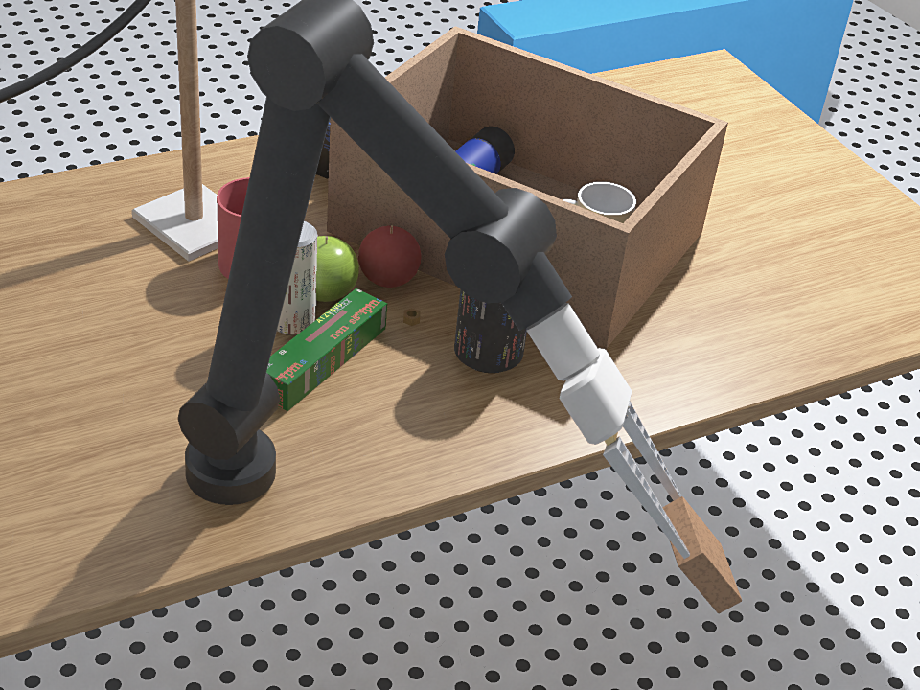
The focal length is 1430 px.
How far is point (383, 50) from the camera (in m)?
3.70
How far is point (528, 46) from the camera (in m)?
2.85
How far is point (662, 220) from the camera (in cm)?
170.6
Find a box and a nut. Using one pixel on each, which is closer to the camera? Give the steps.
Box: pixel (702, 557), depth ≈ 119.6 cm
Nut: pixel (411, 316), depth ≈ 171.9 cm
Comparison: 119.6 < 171.9
Closer to the camera: box
